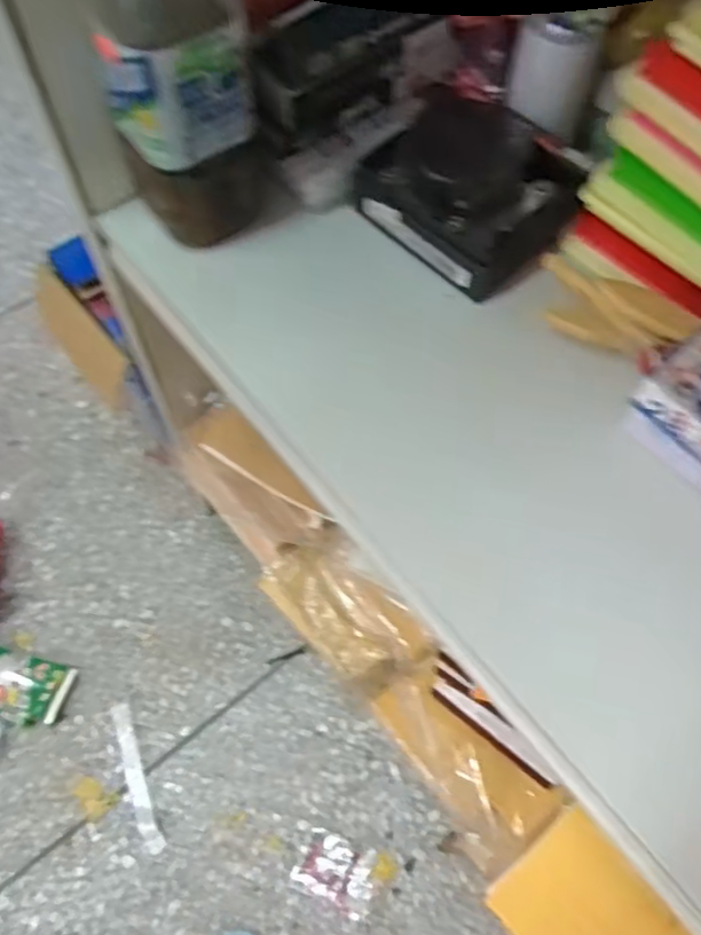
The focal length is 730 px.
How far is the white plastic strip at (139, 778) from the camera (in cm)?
93.3
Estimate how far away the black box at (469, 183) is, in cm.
53.9
